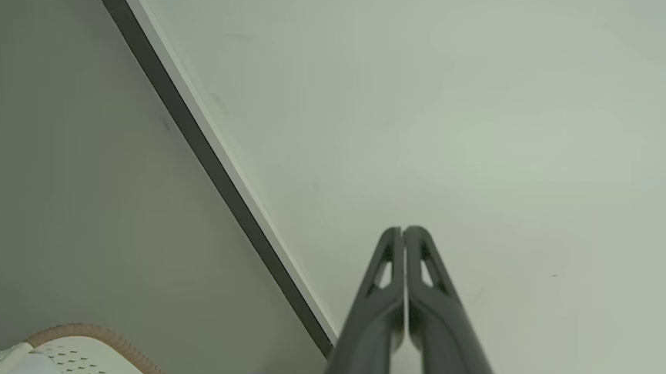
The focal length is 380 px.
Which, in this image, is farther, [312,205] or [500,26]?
[312,205]

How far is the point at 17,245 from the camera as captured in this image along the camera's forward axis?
478 millimetres

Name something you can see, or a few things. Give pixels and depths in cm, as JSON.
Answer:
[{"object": "pale wall", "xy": [594, 107], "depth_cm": 53.7}]

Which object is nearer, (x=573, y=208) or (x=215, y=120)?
(x=573, y=208)

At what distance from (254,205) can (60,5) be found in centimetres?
42.6

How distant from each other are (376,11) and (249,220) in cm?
48.1

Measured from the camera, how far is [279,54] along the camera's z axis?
0.636m

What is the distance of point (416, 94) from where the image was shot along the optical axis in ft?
1.988

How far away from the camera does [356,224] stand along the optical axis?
0.755m

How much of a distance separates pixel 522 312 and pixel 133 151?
2.655 feet

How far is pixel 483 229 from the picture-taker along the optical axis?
68.5 centimetres

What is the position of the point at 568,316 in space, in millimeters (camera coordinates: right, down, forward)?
(513, 284, 728)

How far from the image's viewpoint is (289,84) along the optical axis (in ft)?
2.149

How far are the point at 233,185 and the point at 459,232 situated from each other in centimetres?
45.6

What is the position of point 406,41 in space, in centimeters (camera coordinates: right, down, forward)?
(11.4, -22.4, 57.3)

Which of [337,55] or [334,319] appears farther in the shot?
[334,319]

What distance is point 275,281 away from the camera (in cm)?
88.6

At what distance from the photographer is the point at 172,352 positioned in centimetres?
61.4
